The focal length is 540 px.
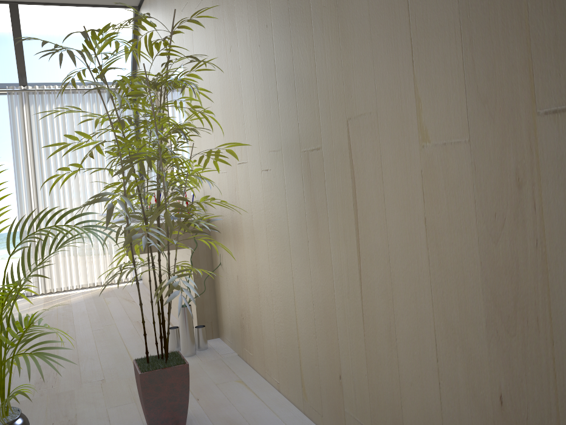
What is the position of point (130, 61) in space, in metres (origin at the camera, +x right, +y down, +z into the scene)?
(-4.40, -4.33, 15.18)

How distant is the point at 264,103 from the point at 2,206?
14.2 meters

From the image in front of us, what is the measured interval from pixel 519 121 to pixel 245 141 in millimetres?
1708

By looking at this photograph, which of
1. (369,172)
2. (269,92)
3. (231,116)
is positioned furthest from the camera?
(231,116)

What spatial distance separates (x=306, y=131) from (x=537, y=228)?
3.48 ft

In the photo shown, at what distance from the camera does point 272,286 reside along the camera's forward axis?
2509 mm

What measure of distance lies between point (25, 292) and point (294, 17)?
4.47 meters

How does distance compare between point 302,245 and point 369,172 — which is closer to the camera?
point 369,172

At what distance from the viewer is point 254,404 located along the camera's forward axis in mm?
2451

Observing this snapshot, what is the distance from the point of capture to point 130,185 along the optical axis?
2.16 m

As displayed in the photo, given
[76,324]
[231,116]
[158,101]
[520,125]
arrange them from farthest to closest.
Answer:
1. [158,101]
2. [76,324]
3. [231,116]
4. [520,125]

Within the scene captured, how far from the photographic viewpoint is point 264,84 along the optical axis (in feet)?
7.71

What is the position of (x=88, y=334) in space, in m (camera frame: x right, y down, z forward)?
(-1.38, 0.86, 3.83)

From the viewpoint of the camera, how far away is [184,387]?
225 centimetres

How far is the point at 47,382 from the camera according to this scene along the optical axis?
2.93 meters

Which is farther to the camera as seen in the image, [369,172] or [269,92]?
[269,92]

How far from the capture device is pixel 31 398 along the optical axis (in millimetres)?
2721

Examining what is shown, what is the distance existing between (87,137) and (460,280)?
59.1 inches

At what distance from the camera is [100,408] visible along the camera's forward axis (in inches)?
99.6

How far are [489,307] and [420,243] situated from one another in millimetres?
266

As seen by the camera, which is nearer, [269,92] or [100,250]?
[269,92]

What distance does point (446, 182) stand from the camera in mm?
1331

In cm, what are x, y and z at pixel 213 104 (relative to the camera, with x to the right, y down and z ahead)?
(-41, -63, 311)
